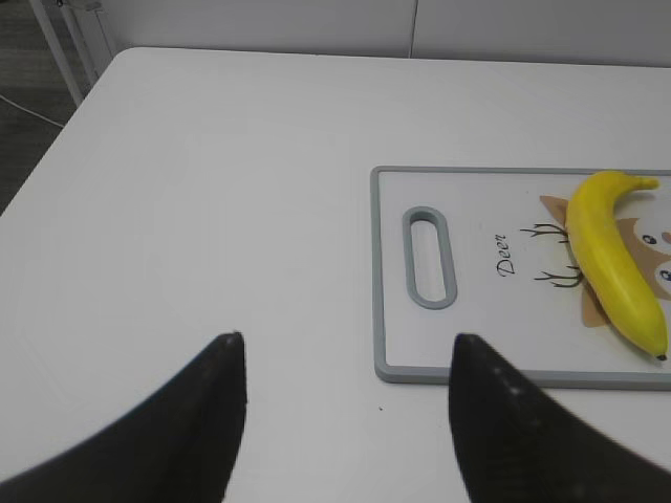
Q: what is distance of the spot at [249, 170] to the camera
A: about 52.7 cm
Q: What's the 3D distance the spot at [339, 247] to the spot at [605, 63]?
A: about 46.4 cm
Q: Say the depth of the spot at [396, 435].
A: about 34.9 cm
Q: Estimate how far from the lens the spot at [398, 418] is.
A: about 35.6 cm
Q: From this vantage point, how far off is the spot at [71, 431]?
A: about 35.0 cm
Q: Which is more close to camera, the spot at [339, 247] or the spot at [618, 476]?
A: the spot at [618, 476]
